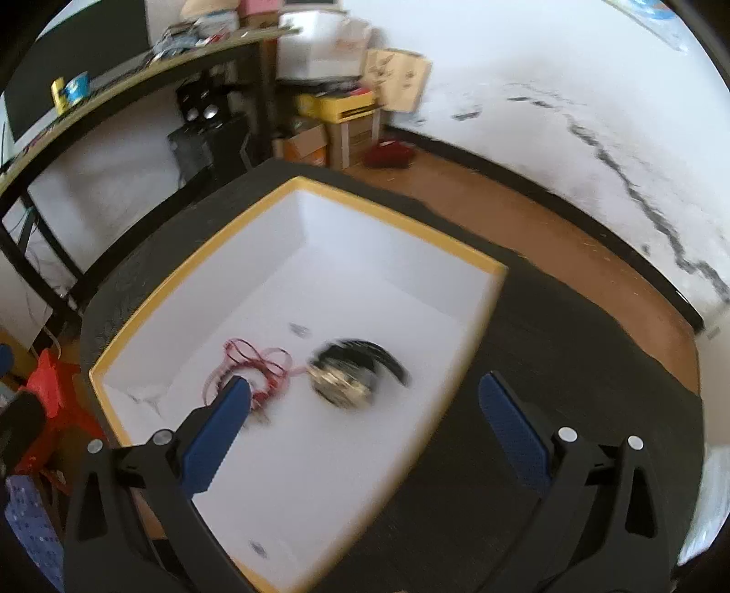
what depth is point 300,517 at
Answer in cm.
19.4 cm

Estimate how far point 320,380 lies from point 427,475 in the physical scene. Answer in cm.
13.8 cm

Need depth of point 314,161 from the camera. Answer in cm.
112.9 cm

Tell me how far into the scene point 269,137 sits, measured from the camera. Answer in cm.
81.2 cm

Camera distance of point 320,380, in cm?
23.5 cm

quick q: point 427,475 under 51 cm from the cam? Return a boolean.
True

